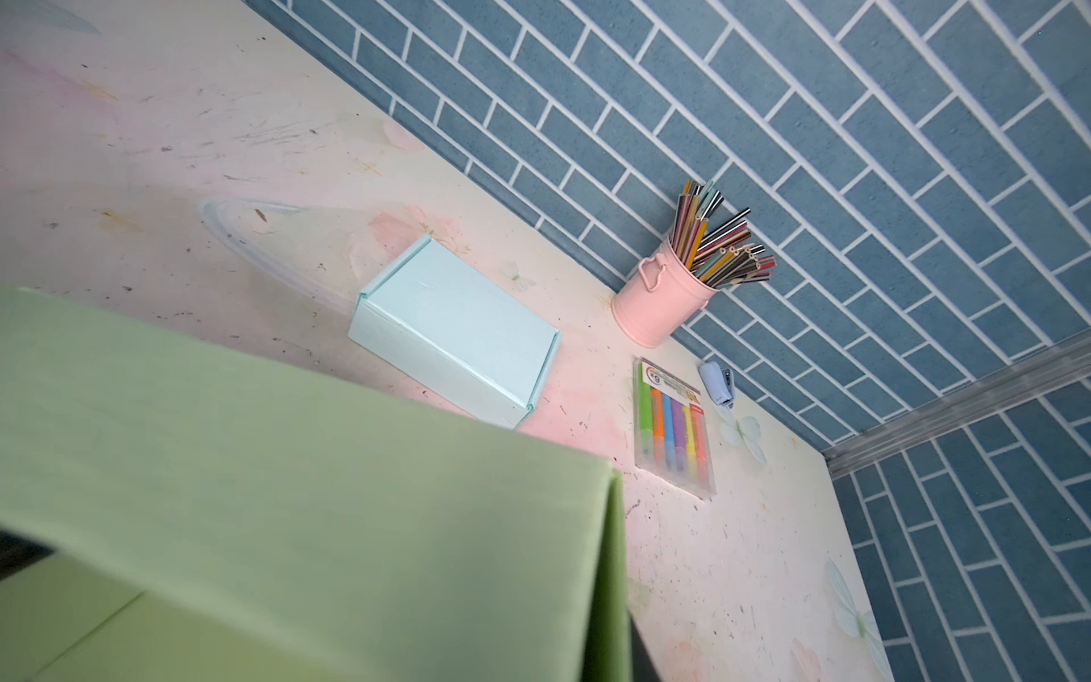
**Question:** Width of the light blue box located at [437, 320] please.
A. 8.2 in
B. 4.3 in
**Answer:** B

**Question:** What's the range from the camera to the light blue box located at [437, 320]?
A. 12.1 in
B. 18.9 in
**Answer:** A

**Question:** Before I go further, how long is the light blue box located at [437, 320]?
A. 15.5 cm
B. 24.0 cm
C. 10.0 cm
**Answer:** A

